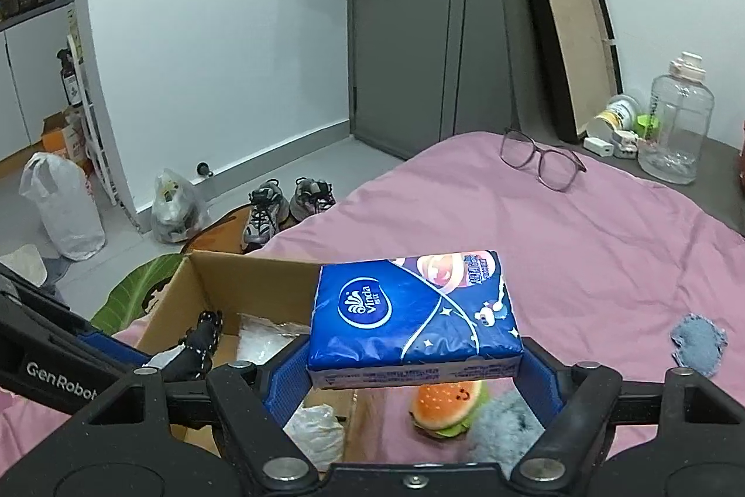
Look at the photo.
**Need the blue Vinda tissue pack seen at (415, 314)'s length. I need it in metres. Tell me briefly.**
It comes to about 0.063 metres.

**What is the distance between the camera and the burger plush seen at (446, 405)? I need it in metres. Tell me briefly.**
I'd say 0.293 metres.

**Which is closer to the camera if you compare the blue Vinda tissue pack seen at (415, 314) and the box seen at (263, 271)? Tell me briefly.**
Pretty sure it's the blue Vinda tissue pack.

